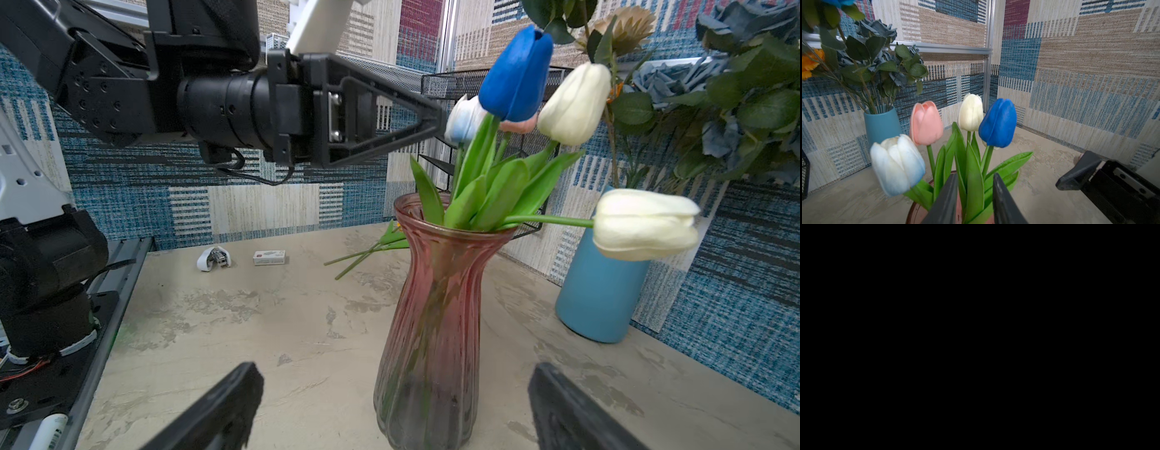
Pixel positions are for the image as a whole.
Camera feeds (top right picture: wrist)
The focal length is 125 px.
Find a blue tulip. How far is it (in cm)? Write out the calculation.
Position in the image: (997, 123)
Edge pixels: (992, 145), (1005, 99)
Span in pixels = √((1005 − 992)² + (145 − 99)²) = 48 px
Real span ≈ 4.1 cm
Depth = focal length × real span / span in pixels = 125 × 4.1 / 48 = 10.7 cm
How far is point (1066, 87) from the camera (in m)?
0.57
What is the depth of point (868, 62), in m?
0.20
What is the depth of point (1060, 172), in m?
0.45
